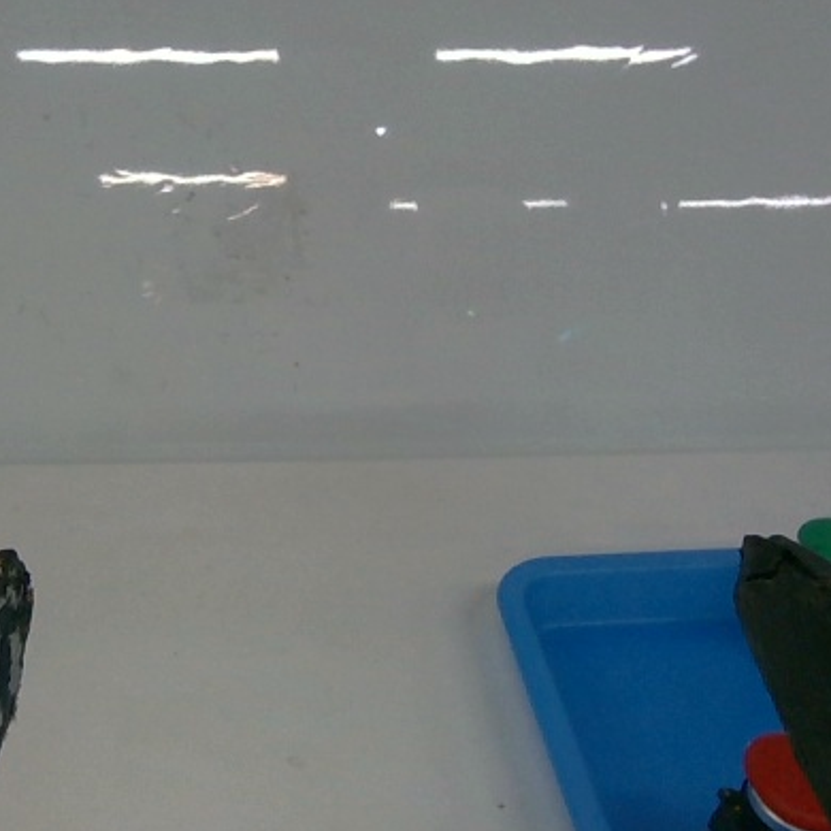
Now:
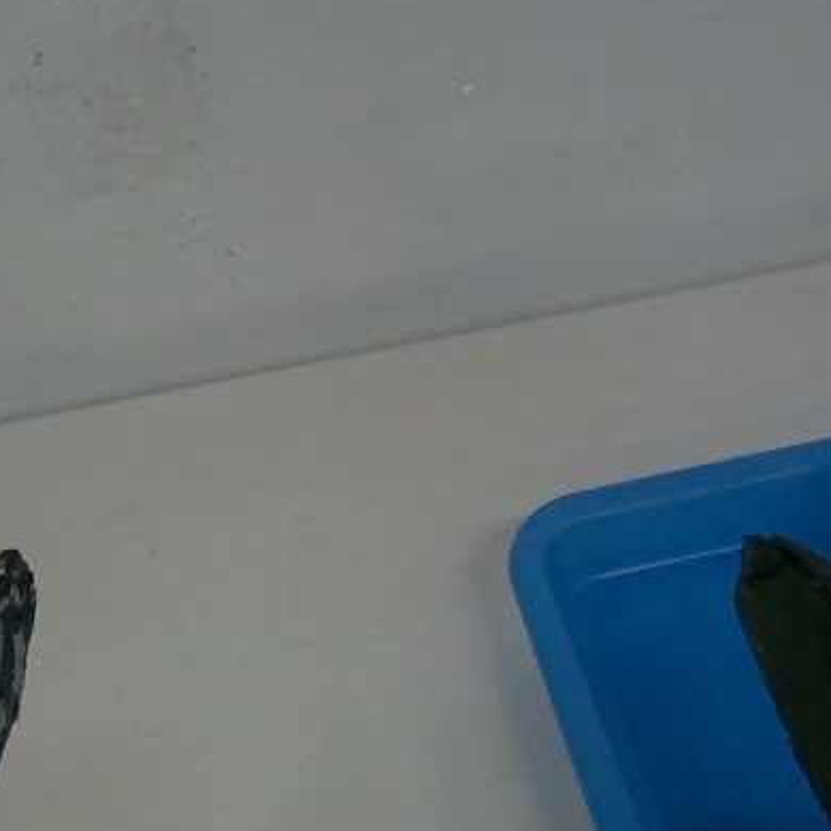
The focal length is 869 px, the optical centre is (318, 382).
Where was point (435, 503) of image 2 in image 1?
[437, 565]
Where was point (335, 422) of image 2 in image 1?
[361, 503]
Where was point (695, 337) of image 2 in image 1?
[645, 486]
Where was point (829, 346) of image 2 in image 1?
[745, 506]
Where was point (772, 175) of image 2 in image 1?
[711, 382]
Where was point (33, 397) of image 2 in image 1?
[110, 453]
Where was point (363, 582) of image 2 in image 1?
[376, 608]
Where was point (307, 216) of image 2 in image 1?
[361, 347]
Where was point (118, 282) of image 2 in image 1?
[204, 371]
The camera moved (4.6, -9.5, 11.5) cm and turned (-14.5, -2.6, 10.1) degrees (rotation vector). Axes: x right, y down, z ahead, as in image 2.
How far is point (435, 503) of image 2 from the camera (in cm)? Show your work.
In image 1: (437, 565)
Lens distortion: small
With the camera's turn undone = (437, 565) rotated by (14.5, 2.6, -10.1) degrees = (486, 317)
Disparity in y = 317 - 503 = -186 px
Pixels from centre = 317 - 382 = -65 px
Depth = (focal length * move down - pixels from centre * move ahead) / disparity = (869 * (-9.5) - (-65) * 11.5) / (-186) = (-8255.5 - (-747.5)) / (-186) = -7508 / (-186) = 40.4 cm
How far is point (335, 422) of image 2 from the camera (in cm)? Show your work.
In image 1: (361, 503)
Lens distortion: small
With the camera's turn undone = (361, 503) rotated by (14.5, 2.6, -10.1) degrees = (402, 270)
Disparity in y = 270 - 422 = -152 px
Pixels from centre = 270 - 382 = -112 px
Depth = (focal length * move down - pixels from centre * move ahead) / disparity = (869 * (-9.5) - (-112) * 11.5) / (-152) = (-8255.5 - (-1288)) / (-152) = -6967.5 / (-152) = 45.8 cm
